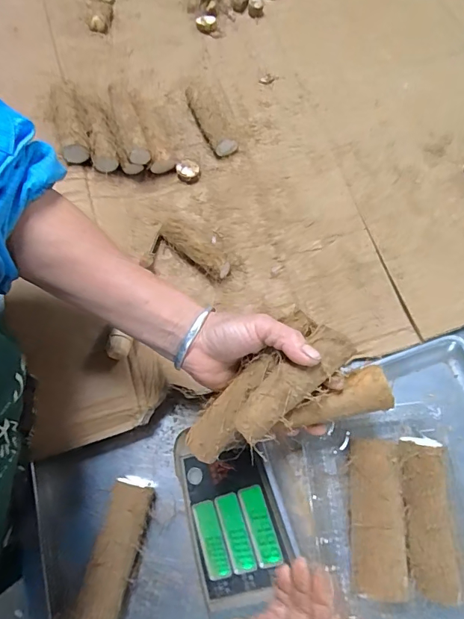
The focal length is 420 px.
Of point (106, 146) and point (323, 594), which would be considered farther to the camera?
point (106, 146)

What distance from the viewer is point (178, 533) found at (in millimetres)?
488

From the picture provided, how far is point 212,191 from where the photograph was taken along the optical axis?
0.619 meters

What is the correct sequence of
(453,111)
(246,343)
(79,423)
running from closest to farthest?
1. (246,343)
2. (79,423)
3. (453,111)

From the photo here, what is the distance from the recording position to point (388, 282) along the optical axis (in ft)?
1.892

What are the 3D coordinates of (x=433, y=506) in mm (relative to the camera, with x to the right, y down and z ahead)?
(170, 165, 361)

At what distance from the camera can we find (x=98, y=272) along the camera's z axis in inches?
13.78

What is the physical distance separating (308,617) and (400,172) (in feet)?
1.864

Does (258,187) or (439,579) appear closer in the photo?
(439,579)

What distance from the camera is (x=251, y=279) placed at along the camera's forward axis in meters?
0.578

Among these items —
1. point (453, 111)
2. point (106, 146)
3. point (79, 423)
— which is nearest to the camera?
point (79, 423)

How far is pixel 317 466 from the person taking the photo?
41.4cm

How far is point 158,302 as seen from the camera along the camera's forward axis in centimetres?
35.8

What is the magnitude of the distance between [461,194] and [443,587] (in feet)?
1.665

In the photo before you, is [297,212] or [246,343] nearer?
[246,343]

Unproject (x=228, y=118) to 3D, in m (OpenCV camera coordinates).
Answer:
(-0.006, -0.306, 0.653)

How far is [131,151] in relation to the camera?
0.574 meters

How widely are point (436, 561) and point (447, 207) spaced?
460mm

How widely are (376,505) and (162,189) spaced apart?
1.586 feet

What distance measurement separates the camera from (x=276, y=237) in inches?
23.37

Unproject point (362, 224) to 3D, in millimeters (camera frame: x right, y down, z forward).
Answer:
(190, -125, 598)

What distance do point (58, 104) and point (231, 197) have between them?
27.9 cm

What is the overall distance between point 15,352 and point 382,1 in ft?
2.679
